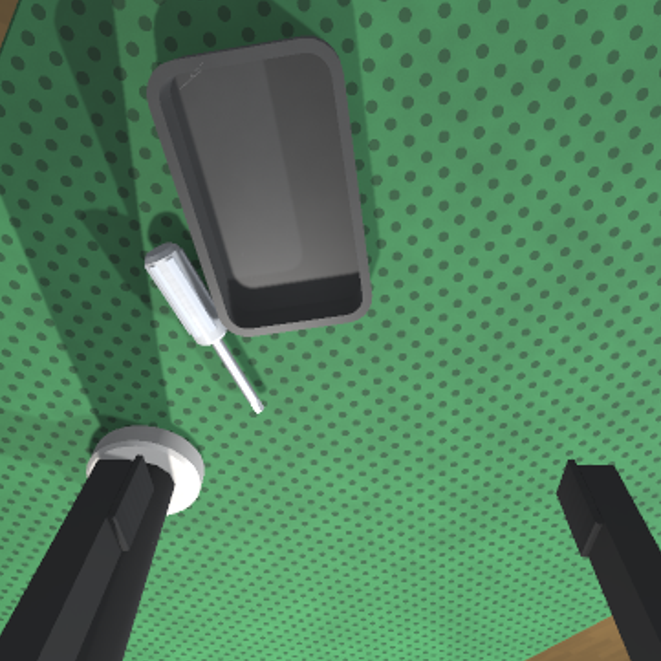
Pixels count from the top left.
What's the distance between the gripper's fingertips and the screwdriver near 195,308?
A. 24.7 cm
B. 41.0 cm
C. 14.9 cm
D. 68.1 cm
A. 24.7 cm
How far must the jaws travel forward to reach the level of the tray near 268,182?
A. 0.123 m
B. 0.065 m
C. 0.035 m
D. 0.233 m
D. 0.233 m
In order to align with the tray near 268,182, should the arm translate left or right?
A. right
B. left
B. left
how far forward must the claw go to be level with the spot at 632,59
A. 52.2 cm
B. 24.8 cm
B. 24.8 cm
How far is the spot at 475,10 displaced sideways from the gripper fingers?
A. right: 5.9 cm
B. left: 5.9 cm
A. right: 5.9 cm
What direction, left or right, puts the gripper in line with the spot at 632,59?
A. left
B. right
B. right
